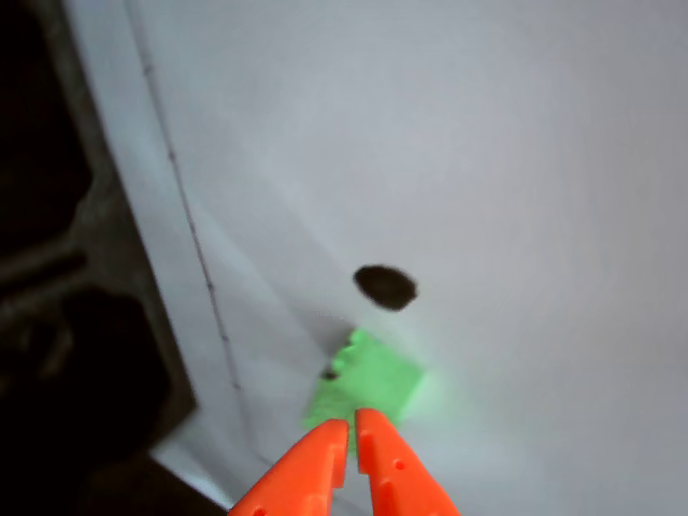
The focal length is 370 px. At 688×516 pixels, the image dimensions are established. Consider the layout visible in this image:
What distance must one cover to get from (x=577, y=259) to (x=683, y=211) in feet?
0.087

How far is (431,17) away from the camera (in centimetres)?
9.7

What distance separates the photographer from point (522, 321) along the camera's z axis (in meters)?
0.126

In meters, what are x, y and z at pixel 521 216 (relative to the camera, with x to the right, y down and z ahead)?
(0.053, -0.014, 0.110)

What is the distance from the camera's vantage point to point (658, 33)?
77 millimetres

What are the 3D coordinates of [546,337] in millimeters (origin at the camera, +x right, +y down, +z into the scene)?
(68, 24, 124)

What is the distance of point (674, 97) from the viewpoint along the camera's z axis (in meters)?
0.082

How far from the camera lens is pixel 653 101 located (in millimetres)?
84

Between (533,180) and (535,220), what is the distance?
0.012m

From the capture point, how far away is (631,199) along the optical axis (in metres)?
0.096

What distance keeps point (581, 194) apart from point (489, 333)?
5.6cm

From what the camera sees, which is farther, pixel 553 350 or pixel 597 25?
pixel 553 350

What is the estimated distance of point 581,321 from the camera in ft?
0.381

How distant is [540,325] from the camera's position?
12.3 centimetres

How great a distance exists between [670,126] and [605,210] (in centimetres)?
2.4
